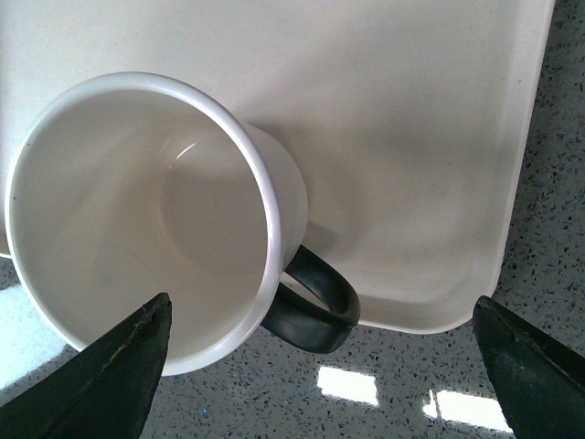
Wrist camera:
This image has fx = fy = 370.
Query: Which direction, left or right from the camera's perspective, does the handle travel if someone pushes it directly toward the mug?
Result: left
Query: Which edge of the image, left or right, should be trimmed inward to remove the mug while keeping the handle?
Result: left
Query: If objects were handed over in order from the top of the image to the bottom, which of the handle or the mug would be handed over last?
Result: the handle
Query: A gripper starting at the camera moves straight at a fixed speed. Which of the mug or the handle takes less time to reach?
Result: the handle
